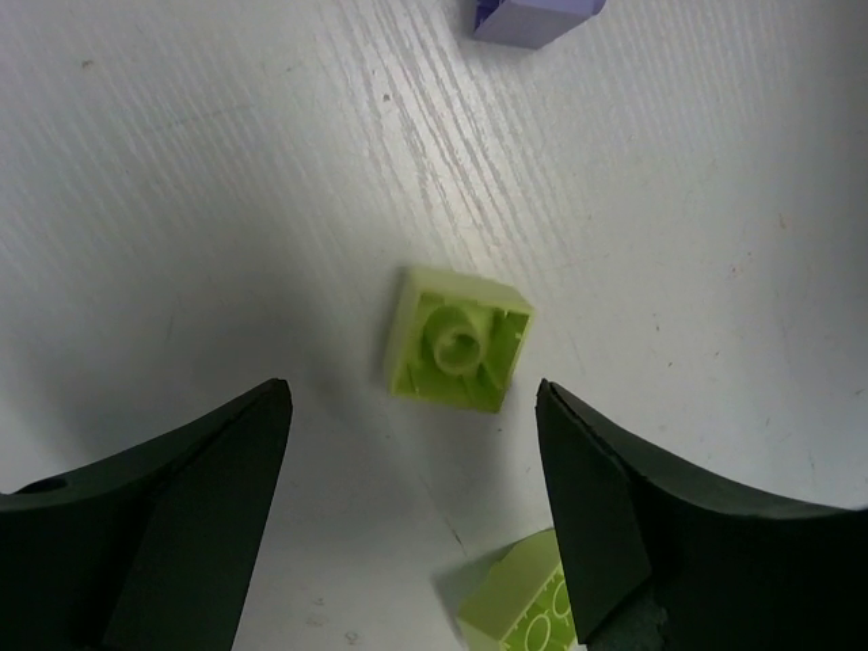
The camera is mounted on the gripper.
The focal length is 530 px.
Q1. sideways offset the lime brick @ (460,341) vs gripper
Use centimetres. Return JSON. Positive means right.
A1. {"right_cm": 1.3}

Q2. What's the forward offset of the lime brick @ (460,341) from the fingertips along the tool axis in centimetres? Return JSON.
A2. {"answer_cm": 0.7}

